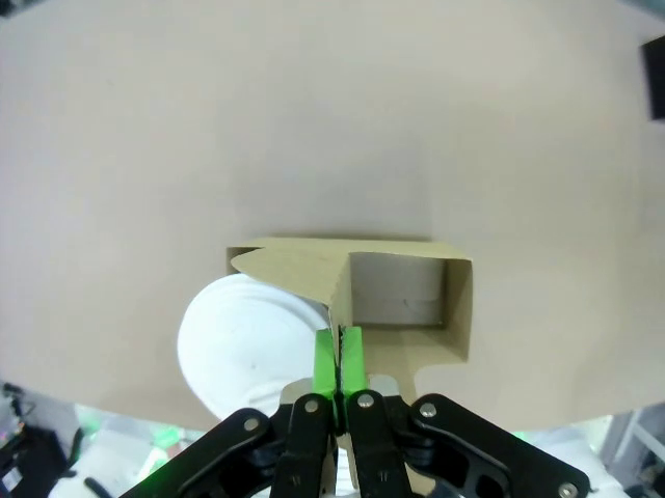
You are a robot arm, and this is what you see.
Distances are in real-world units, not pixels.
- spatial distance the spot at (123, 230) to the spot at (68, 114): 18.1 cm
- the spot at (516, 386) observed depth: 41.0 cm
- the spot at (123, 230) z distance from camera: 39.8 cm
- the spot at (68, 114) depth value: 37.8 cm
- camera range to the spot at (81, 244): 40.2 cm
